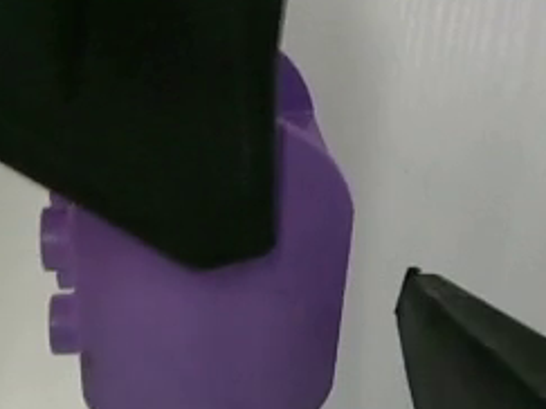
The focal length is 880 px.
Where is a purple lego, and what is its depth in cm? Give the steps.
Position in the image: (207, 367)
Opposite edges: (82, 372), (352, 205)
Apparent span = √((352 - 82)² + (372 - 205)²) = 317 px
Actual span ≈ 4.7 cm
Distance = focal length × actual span / apparent span = 880 × 4.7 / 317 = 13.0 cm
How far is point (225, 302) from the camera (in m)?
0.121
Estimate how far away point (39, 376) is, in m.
0.374
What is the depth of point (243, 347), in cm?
12.6
